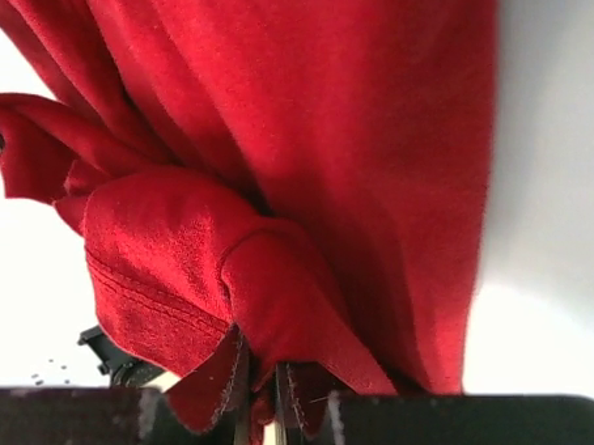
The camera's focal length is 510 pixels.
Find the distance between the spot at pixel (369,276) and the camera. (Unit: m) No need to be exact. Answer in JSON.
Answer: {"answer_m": 0.16}
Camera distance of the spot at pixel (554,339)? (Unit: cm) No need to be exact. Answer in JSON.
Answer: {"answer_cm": 16}
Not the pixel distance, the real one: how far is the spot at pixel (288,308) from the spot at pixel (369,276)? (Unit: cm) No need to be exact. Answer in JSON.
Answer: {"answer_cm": 4}
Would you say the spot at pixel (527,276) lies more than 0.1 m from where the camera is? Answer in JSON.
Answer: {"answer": true}
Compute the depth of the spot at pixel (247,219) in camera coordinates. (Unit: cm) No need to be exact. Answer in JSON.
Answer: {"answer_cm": 15}
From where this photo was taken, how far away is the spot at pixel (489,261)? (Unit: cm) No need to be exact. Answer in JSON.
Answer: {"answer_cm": 16}
